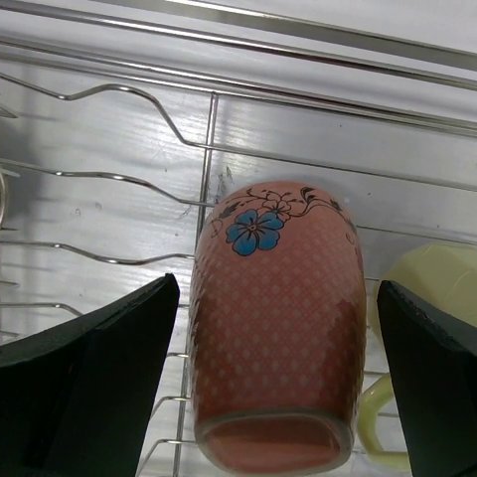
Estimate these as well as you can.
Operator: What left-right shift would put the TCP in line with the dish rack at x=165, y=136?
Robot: left by 2.7 inches
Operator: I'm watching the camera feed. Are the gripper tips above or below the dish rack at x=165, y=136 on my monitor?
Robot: below
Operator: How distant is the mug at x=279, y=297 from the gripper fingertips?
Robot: about 0.7 inches
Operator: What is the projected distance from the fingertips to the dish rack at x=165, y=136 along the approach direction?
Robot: about 4.2 inches
